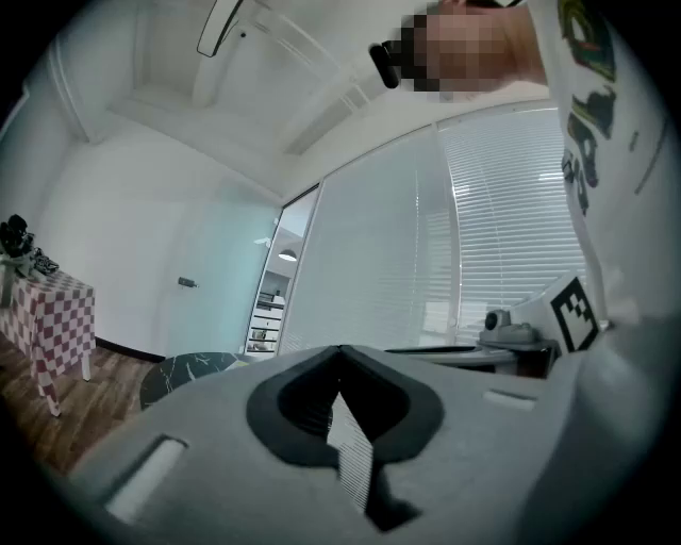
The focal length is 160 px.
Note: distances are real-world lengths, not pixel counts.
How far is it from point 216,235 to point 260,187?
2.947ft

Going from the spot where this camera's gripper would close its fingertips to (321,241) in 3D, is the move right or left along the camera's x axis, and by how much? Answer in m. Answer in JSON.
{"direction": "left", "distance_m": 0.160}

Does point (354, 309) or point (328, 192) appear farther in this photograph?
point (328, 192)

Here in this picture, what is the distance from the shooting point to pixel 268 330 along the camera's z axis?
238.3 cm

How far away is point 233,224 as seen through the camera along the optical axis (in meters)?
1.719

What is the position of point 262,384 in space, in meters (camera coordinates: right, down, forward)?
(-0.036, 0.052, 0.059)

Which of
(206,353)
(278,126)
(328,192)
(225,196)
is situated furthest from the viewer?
(278,126)

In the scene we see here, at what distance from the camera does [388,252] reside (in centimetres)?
81.1

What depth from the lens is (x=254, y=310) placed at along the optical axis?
1.911 meters

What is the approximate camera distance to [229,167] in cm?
163.6

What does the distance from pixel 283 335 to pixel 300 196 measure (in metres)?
1.599

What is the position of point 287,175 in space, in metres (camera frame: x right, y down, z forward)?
(-0.860, -1.528, 2.282)

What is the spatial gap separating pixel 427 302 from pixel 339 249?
63.6 cm

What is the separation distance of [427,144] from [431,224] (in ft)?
2.075

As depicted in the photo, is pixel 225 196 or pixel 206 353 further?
pixel 225 196

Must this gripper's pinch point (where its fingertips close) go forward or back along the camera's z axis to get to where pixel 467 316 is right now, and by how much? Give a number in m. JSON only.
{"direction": "forward", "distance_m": 0.395}

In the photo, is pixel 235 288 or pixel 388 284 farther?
pixel 235 288

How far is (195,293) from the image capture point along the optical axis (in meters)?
1.395

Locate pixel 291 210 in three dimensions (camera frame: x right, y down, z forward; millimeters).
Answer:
(-714, -851, 2136)

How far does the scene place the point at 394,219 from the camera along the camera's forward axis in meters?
0.844

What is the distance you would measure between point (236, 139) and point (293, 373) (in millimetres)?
2875

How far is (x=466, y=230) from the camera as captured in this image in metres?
0.583

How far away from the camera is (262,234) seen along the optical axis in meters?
2.004

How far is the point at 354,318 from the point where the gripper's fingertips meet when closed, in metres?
0.753

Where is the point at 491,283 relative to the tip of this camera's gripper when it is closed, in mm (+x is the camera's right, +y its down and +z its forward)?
(557, -3, 368)

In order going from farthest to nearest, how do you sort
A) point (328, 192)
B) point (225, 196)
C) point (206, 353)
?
point (225, 196)
point (328, 192)
point (206, 353)

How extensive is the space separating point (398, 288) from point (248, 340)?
6.602ft
